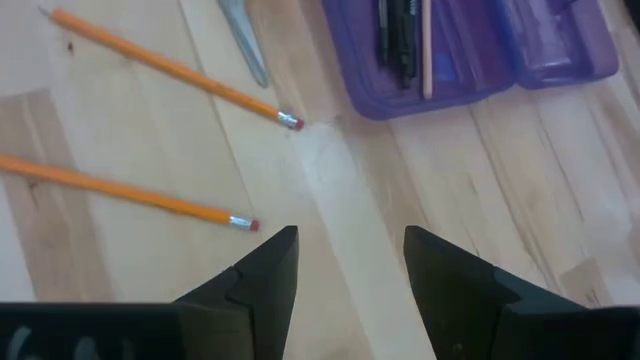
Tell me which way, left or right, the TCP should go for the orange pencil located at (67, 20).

left

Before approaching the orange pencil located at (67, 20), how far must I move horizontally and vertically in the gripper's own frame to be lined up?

left 17.9 cm; up 8.2 cm

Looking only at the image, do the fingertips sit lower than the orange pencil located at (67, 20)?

yes

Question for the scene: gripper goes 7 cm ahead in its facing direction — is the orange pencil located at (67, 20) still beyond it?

yes

